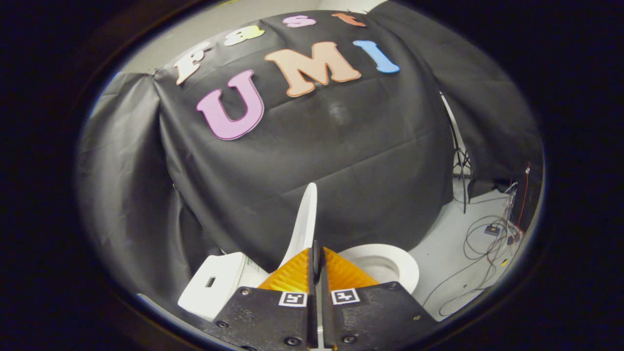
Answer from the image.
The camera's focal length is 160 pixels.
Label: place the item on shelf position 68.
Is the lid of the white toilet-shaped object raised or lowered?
Raised.

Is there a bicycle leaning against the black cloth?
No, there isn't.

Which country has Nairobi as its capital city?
Nairobi is the capital of Kenya.

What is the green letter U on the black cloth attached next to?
The letter U is purple, not green, and it is next to the letter M.

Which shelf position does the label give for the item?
Position 68.

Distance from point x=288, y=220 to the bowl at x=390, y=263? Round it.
I get 0.39 metres.

